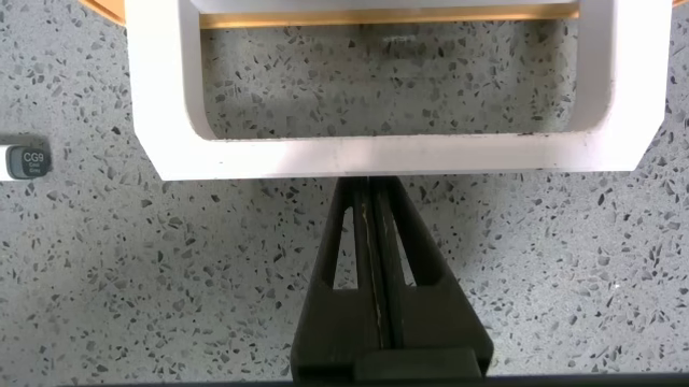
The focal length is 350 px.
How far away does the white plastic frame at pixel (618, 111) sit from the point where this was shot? around 90 mm
